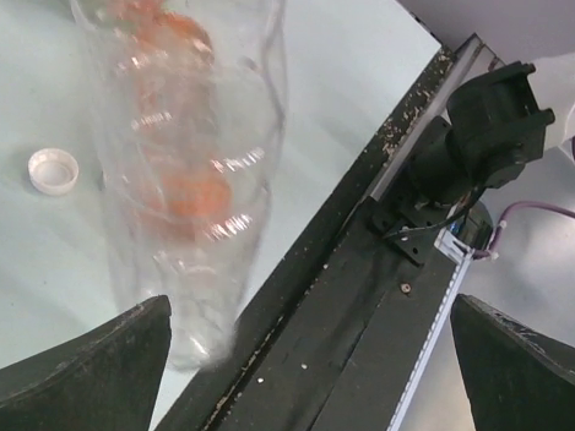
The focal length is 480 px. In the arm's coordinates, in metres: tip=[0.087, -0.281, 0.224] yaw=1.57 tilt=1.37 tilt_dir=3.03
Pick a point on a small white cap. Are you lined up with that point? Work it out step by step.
Small white cap: at (52, 167)
Where the gripper would land if it went straight down: (167, 406)
Error right in the picture ≈ -0.104 m
Error up in the picture ≈ 0.159 m
Picture right, in the arm's axes = (cos(yaw), sin(yaw)) = (cos(1.57), sin(1.57)) = (0.001, 1.000)
Picture up, in the arm's axes = (-sin(yaw), cos(yaw)) = (-1.000, 0.001)
Move = error right * picture right + error up * picture up = -0.104 * (0.001, 1.000) + 0.159 * (-1.000, 0.001) = (-0.159, -0.104) m
New position = tip + move = (0.087, -0.281) + (-0.159, -0.104) = (-0.072, -0.385) m
Distance to move = sqrt((-0.159)^2 + (-0.104)^2) = 0.190 m
Lined up (within 0.02 m)? 0.190 >= 0.02, so no
